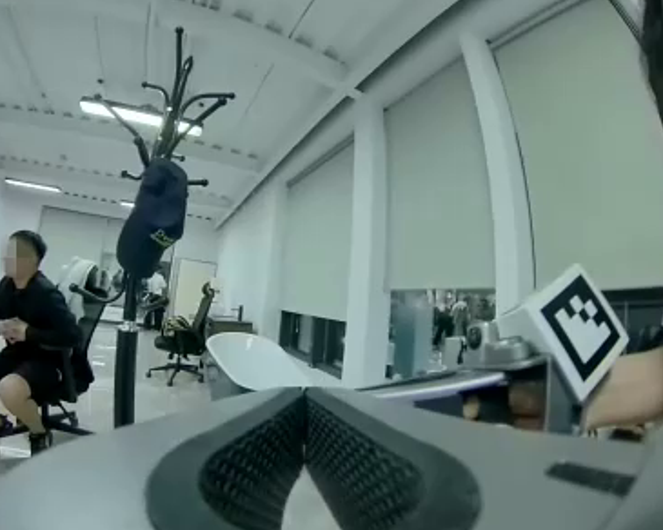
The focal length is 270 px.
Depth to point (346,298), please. About 90.8 in
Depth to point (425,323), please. About 79.2 in
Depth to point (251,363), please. About 86.5 in
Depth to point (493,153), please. About 44.8 in
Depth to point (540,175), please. About 44.0 in
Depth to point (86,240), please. About 152.1 in
